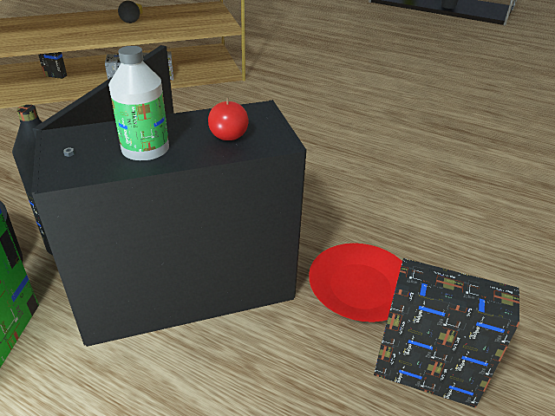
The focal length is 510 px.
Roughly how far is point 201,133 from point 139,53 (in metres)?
0.168

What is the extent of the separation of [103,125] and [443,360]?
628 mm

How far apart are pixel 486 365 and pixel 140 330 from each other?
551mm

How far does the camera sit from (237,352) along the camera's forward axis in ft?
2.833

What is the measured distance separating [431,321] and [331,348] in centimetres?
21.3

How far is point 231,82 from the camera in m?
1.665

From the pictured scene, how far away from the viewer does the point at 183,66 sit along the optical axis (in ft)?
5.669

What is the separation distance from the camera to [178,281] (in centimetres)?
83.4

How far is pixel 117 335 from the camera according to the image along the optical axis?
0.869 metres

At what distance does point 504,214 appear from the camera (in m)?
1.174

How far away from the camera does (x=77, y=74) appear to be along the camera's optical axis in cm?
166.1

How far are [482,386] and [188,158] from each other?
0.546 m

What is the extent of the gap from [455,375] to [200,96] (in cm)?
112.7

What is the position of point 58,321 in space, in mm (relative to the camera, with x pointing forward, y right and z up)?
(901, -390, -201)

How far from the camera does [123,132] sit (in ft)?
2.293

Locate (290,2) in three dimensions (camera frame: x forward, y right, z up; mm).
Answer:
(2322, 56, 933)

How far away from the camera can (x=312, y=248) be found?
106.8 cm

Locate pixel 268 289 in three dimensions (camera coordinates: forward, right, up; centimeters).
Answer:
(91.8, -1.7, -14.7)
